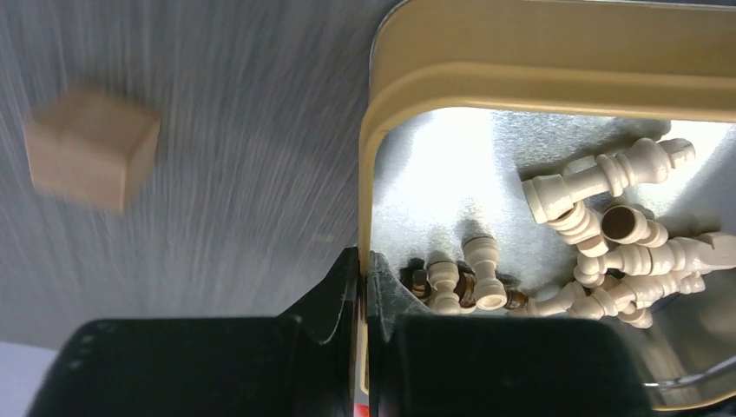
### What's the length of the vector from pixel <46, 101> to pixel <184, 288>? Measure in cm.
13.3

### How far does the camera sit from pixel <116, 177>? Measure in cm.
12.9

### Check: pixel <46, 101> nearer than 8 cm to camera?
no

